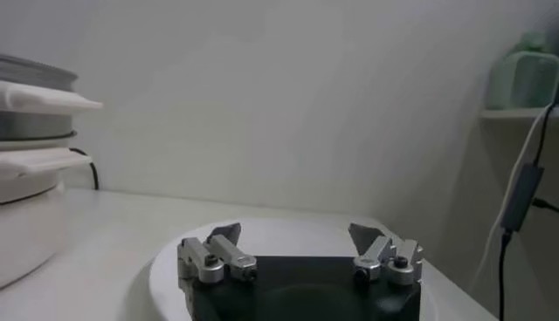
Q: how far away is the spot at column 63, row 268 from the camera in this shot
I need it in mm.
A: It's roughly 326 mm from the lens.
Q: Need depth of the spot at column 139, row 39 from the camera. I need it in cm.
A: It's about 58.6 cm away.
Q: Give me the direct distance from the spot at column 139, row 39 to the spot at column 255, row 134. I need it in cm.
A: About 30.8 cm apart.
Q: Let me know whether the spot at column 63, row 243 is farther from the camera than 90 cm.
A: No
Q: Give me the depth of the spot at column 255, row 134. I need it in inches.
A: Somewhere near 24.9 in.
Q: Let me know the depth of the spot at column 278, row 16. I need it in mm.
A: 596 mm, roughly.
